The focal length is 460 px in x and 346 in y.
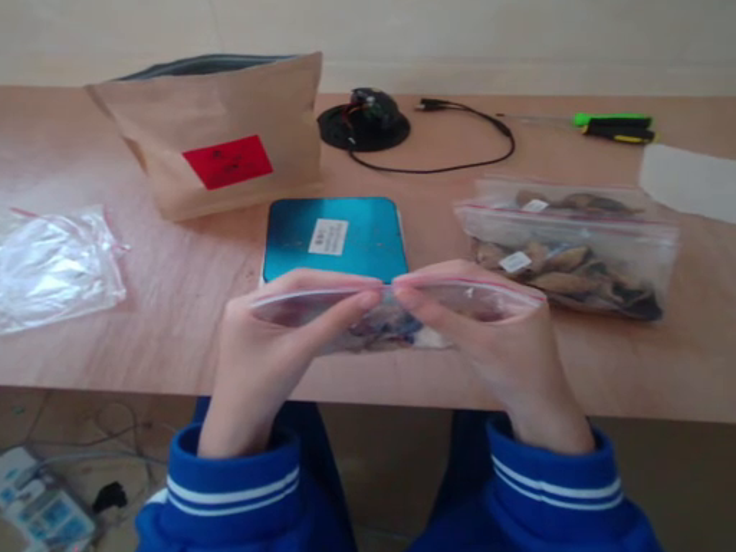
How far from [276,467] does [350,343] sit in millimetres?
95

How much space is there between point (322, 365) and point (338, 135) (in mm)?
360

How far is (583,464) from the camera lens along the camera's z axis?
28.4 centimetres

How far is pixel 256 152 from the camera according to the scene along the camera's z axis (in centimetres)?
37.1

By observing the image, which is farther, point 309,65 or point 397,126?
point 397,126

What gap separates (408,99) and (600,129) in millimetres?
250

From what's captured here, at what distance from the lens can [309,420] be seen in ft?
1.663

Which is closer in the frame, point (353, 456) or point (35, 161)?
point (35, 161)

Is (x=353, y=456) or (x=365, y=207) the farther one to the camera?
(x=353, y=456)

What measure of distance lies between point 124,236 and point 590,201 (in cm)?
46.1

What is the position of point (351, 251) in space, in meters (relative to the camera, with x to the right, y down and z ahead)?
(-0.016, -0.030, 0.425)

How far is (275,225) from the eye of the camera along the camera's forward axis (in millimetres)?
442

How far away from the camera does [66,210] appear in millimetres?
465

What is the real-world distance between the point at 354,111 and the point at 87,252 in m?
0.372

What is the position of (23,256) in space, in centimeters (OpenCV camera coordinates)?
(-33.4, -2.2, 42.6)

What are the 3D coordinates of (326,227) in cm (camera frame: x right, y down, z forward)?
(-4.0, -6.1, 43.9)

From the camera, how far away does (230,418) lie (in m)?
0.267

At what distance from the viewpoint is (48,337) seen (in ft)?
1.303

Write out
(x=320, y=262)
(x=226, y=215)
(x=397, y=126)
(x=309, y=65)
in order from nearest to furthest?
(x=309, y=65), (x=320, y=262), (x=226, y=215), (x=397, y=126)

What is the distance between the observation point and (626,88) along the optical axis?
615 millimetres

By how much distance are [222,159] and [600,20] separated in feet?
1.672

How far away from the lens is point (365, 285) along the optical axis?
0.265 meters

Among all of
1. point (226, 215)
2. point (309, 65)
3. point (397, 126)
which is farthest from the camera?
point (397, 126)
